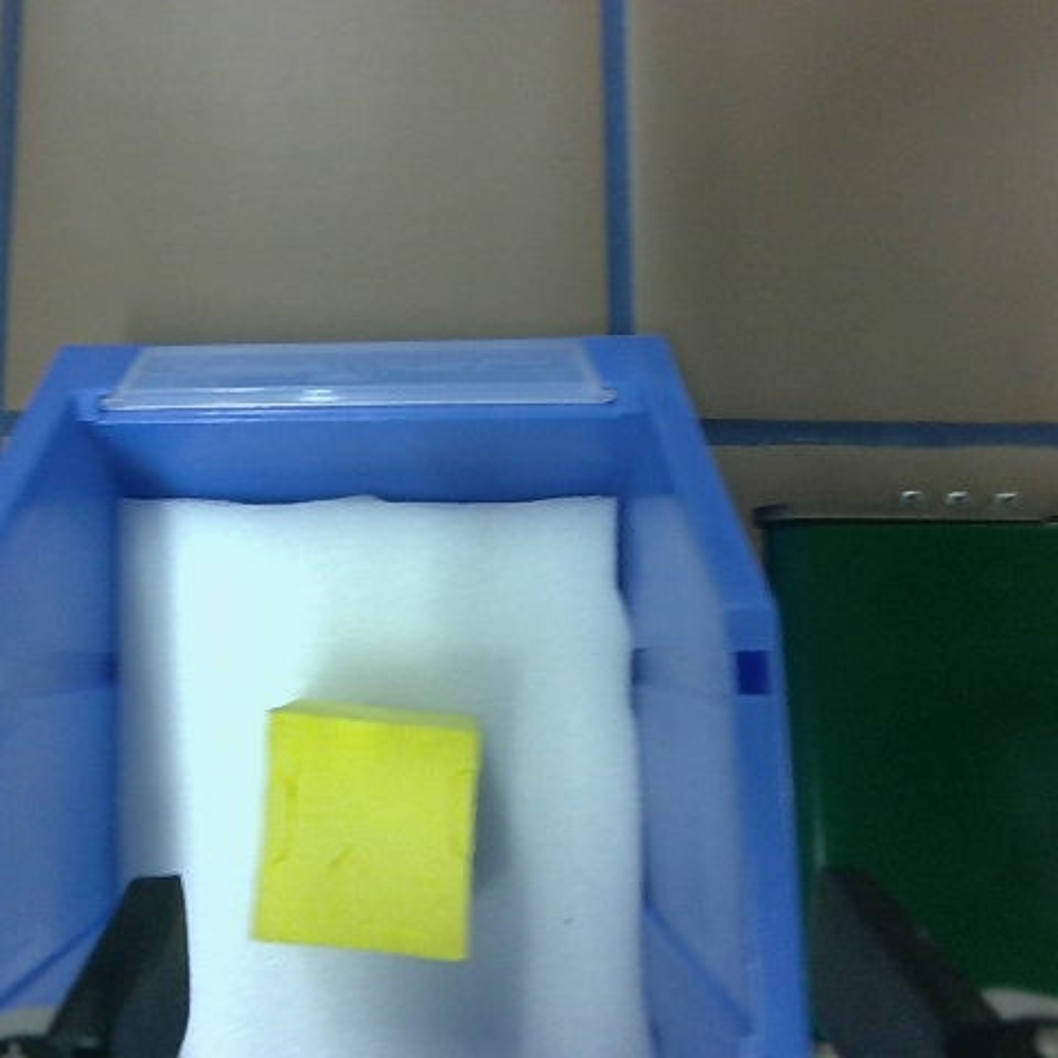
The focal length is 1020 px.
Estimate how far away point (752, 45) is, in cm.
33.7
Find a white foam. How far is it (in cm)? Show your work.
Position in the image: (472, 607)
Edge pixels: (122, 778), (638, 778)
Apparent size = 638 - 122 = 516 px
Physical size ≈ 15.8 cm
Distance from the camera = focal length * physical size / apparent size = 1020 * 15.8 / 516 = 31.2 cm
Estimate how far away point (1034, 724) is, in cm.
29.2
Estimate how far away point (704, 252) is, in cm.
33.6
